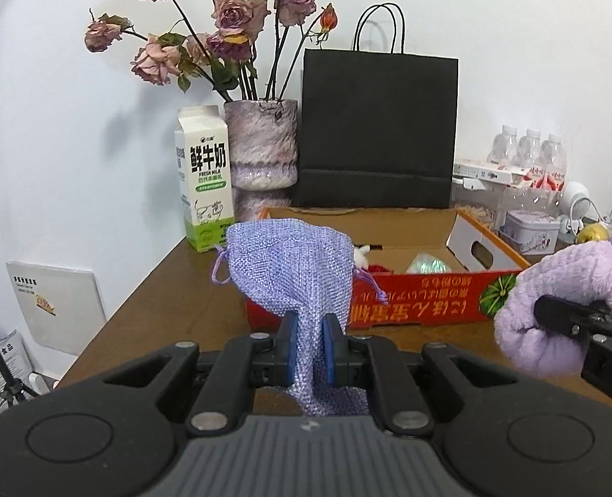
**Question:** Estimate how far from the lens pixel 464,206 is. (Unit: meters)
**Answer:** approximately 0.568 m

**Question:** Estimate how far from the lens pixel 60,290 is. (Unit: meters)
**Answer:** approximately 0.819 m

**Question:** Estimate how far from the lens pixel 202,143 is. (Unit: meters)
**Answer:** approximately 0.492 m

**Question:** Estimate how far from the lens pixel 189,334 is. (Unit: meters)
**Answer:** approximately 0.353 m

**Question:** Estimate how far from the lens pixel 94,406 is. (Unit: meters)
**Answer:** approximately 0.056 m

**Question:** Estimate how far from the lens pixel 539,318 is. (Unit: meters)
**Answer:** approximately 0.160 m

